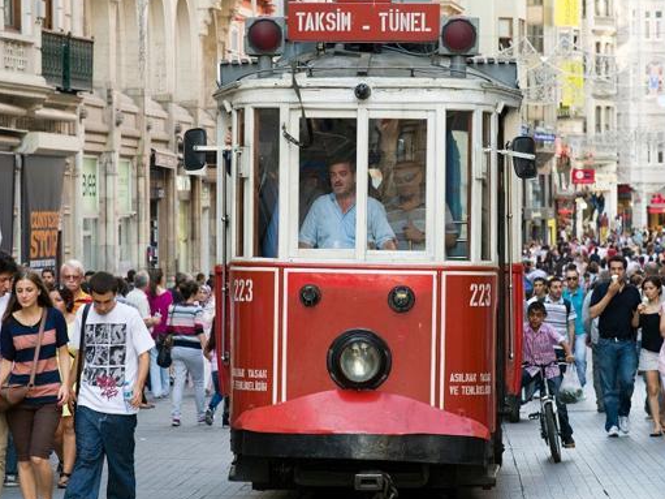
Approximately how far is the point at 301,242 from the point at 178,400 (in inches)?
354

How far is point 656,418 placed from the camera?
19.3 metres

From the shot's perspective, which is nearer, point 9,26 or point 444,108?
point 444,108

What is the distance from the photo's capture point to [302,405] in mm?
12319

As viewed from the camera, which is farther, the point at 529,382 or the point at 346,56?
the point at 529,382

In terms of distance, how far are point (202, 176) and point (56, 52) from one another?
511 inches

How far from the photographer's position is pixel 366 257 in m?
12.4

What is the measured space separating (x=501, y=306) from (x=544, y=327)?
5.76 m

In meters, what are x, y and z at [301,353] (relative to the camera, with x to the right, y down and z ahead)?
(-0.20, 0.66, 12.43)

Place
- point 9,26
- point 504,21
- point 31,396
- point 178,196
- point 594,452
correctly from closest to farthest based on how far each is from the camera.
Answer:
1. point 31,396
2. point 594,452
3. point 9,26
4. point 178,196
5. point 504,21

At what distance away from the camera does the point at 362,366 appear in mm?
12327

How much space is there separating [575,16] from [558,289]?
1830 inches

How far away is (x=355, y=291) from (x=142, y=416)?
35.5ft

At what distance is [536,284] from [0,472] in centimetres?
1097

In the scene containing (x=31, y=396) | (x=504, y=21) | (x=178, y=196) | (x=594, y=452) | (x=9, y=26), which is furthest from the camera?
(x=504, y=21)

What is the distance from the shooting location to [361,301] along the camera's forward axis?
1239cm

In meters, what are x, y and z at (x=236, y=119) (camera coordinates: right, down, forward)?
(-0.63, -0.86, 12.84)

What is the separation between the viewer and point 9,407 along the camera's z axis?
12.0 metres

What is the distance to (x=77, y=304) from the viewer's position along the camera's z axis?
1542 centimetres

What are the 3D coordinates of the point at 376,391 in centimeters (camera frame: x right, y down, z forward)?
(28, 90, 1235)

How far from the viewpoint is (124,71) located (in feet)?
124

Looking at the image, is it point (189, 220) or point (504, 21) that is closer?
point (189, 220)

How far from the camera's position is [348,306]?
1239cm
